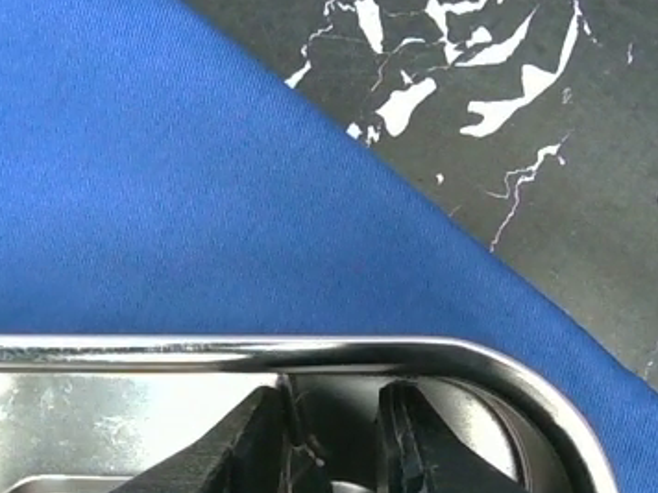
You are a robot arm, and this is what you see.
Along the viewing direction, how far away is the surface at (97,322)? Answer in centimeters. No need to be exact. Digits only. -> 16
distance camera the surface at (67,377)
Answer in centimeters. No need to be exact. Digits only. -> 16
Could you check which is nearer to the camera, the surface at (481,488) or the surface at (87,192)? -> surface at (481,488)
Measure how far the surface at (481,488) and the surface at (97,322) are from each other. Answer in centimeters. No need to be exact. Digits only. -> 10
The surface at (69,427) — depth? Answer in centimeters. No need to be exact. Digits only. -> 16
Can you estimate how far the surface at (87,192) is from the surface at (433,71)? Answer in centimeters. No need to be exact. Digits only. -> 8
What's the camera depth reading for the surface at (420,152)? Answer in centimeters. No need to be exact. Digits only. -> 16
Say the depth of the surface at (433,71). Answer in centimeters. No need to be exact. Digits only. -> 16
